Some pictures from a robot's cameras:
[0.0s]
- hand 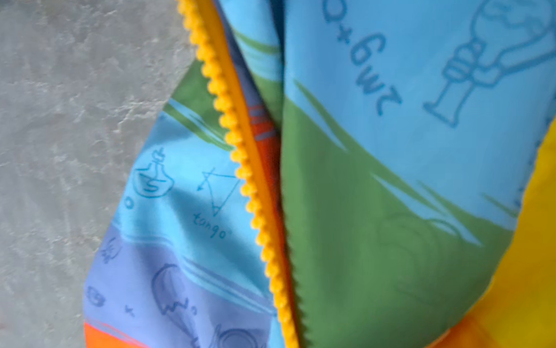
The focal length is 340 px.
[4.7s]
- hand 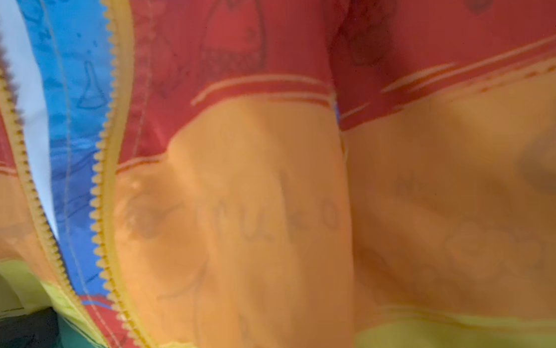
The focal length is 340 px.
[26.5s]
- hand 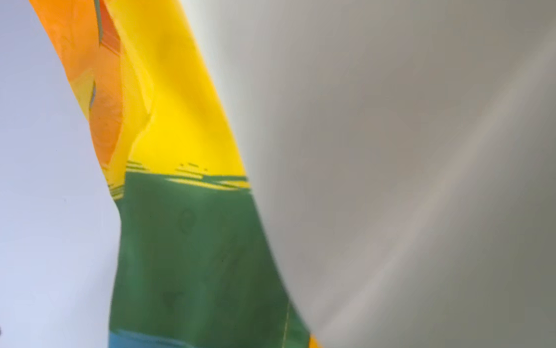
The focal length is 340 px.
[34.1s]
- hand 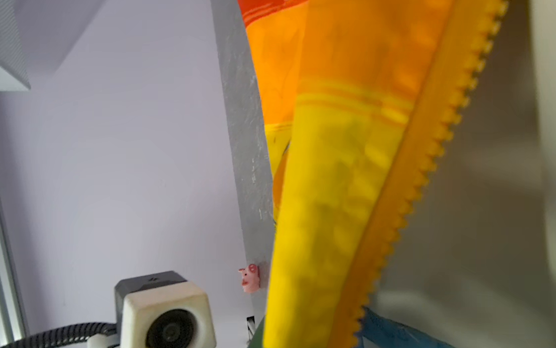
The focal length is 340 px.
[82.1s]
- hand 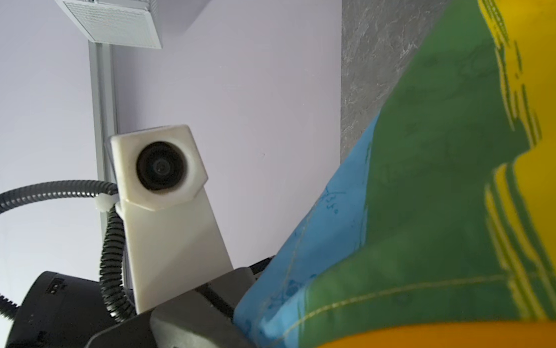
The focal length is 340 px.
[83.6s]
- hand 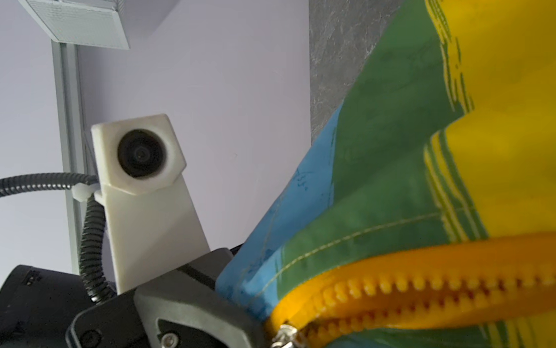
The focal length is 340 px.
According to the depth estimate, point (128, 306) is 143 mm from the camera.
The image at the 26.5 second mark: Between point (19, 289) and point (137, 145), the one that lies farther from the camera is point (19, 289).
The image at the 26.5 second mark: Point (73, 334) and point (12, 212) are 205 mm apart.
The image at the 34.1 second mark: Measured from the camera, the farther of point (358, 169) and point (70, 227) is point (70, 227).
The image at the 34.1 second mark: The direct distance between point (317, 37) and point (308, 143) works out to 19 mm.
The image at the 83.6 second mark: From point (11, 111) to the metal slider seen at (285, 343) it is 612 mm.
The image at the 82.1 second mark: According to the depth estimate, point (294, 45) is 604 mm from the camera.
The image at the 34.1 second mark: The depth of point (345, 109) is 66 mm.
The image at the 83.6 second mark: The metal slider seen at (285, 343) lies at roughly 91 mm from the camera.
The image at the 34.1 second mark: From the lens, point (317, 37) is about 68 mm away.
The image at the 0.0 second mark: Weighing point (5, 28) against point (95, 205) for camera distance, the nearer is point (95, 205).
